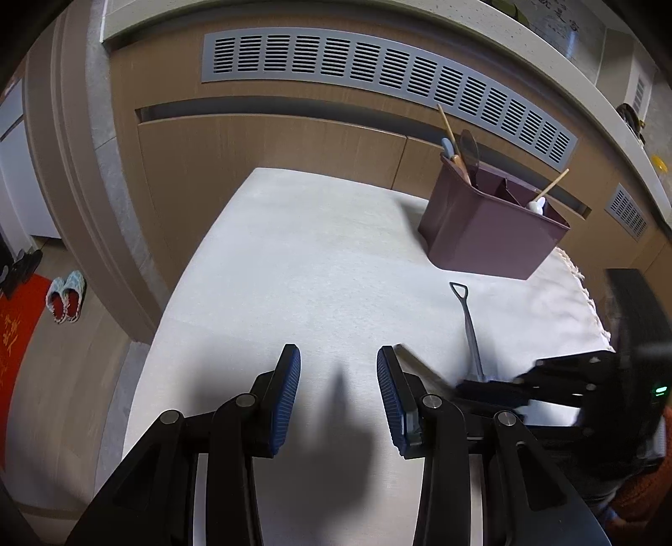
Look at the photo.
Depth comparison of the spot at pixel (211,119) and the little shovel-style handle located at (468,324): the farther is the spot at pixel (211,119).
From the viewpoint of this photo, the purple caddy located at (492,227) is 228 millimeters away.
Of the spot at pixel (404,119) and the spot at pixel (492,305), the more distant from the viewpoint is the spot at pixel (404,119).
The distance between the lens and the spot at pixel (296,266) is 242 millimeters.
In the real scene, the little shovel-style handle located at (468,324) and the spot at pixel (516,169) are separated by 296 millimeters, point to point.
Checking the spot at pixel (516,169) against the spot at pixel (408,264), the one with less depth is the spot at pixel (408,264).
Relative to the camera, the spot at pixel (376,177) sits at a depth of 367 millimeters.
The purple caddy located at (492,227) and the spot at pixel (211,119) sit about 400 millimeters from each other.
